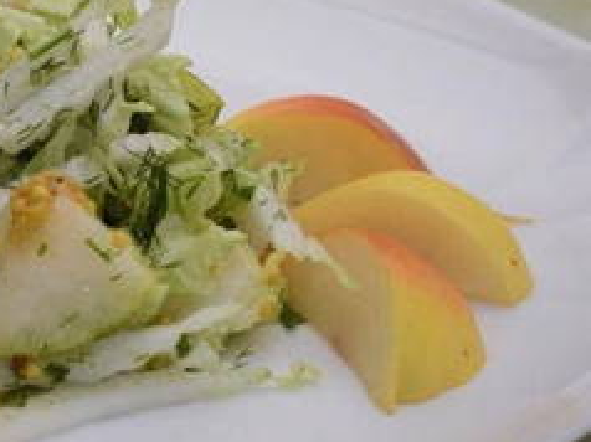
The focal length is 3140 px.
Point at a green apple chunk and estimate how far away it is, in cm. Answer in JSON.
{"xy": [48, 276], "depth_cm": 60.5}
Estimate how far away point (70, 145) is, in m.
0.65
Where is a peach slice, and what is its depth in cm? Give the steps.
Position in the image: (430, 229)
Opposite edges: (329, 189), (530, 271)
Size in the image = √((530 − 329)² + (271 − 189)²) = 217 px
Physical size ≈ 4.4 cm
Distance from the camera = focal length × physical size ÷ size in the image = 3140 × 4.4 ÷ 217 = 63.7 cm
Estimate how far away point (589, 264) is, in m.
0.64
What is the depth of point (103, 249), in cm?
60.5
